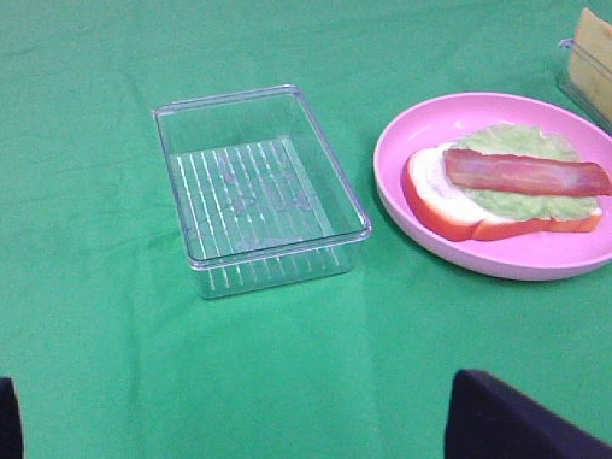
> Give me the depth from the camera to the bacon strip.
48.3 centimeters
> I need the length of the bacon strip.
12.6 centimeters
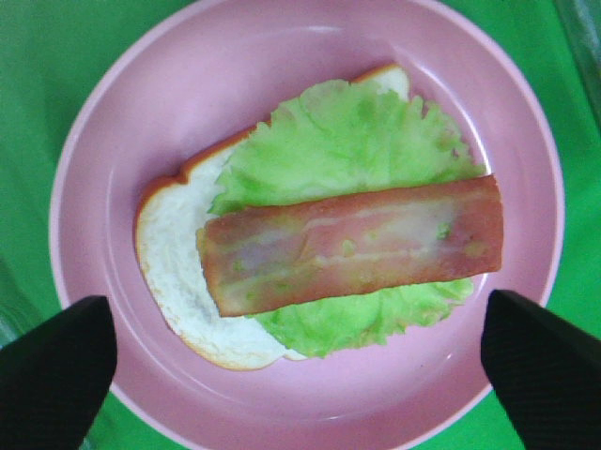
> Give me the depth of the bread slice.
18.6 centimeters
